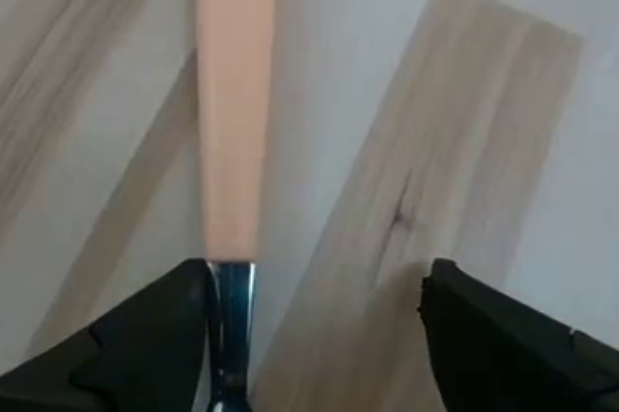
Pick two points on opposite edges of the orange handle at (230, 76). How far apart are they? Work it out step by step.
Physical size ≈ 1.3 cm
Opposite edges: (199, 76), (269, 76)
Size in pixels = 269 - 199 = 70 px
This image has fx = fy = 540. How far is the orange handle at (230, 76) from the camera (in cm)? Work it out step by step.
Distance from the camera = focal length * physical size / size in pixels = 540 * 1.3 / 70 = 10.0 cm
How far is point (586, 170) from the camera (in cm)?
10.5
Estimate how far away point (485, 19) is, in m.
0.109
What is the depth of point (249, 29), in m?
0.098
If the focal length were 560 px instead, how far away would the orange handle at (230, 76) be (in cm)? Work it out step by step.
Distance from the camera = focal length * physical size / size in pixels = 560 * 1.3 / 70 = 10.4 cm
